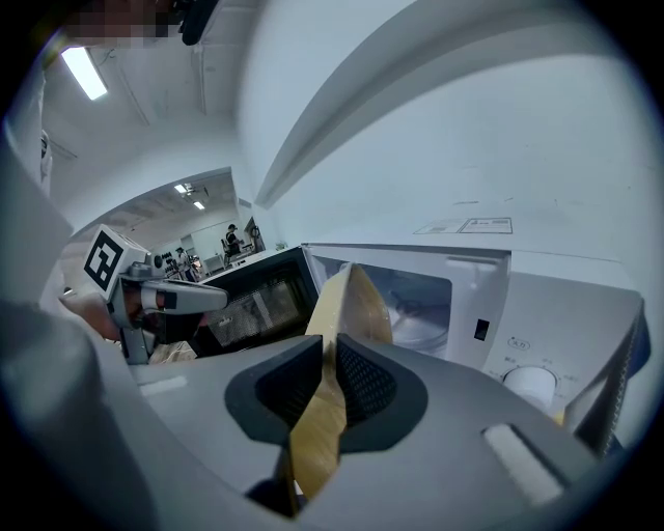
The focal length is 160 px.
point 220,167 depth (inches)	68.6
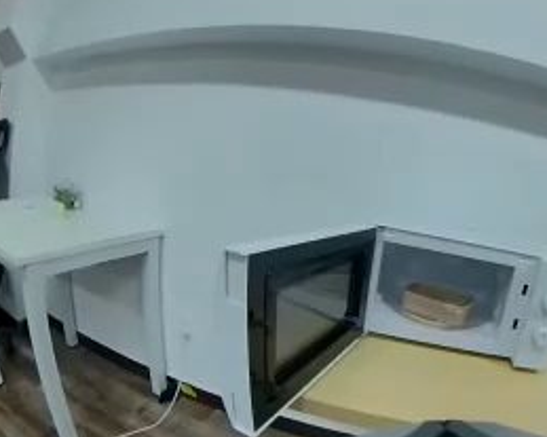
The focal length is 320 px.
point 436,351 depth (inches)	22.6
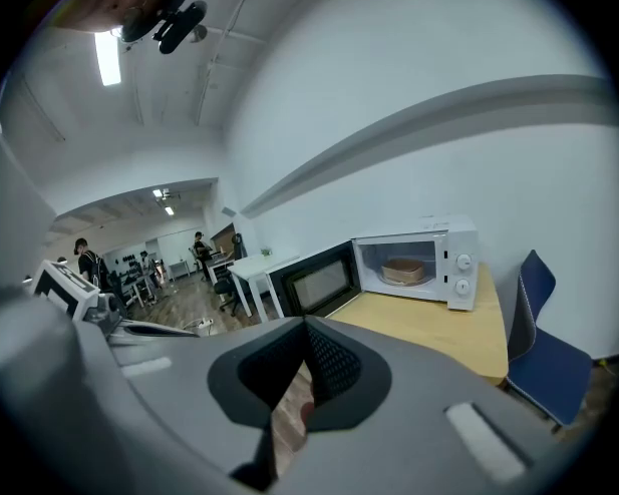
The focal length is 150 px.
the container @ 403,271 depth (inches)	20.5
